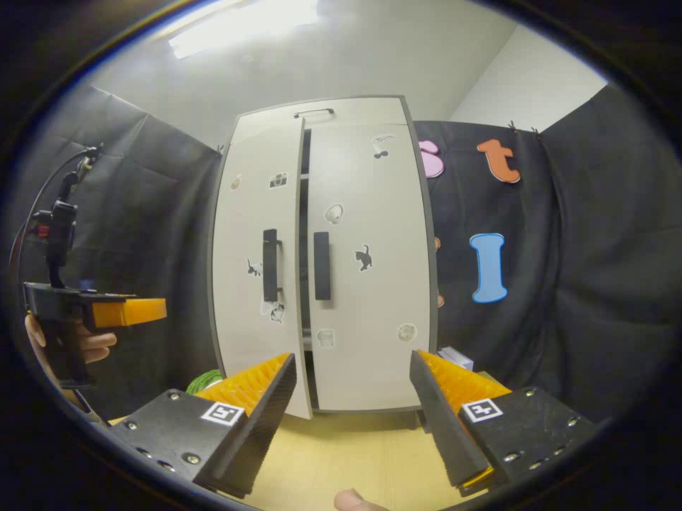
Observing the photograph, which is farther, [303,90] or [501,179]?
[303,90]

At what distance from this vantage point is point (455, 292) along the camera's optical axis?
853mm

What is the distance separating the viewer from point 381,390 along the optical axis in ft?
1.40

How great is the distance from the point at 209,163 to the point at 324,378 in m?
1.36

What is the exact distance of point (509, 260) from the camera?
0.81 metres

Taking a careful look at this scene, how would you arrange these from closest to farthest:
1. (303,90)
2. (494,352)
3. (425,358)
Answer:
(425,358) < (494,352) < (303,90)

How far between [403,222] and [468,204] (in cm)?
60.5

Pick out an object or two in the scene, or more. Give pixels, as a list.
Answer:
- wooden table (350, 454)

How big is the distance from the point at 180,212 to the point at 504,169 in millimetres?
1563

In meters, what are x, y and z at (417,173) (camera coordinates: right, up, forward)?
(0.180, 0.224, 0.492)

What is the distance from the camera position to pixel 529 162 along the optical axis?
2.577 feet

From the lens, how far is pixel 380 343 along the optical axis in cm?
44.4

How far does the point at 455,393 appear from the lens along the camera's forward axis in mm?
80

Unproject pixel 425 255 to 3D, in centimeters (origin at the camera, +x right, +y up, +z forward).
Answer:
(17.9, 0.1, 46.2)

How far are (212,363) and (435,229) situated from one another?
122.0cm

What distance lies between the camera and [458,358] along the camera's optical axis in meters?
0.53

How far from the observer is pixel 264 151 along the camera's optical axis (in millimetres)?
517

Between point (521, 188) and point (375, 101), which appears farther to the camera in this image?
point (521, 188)
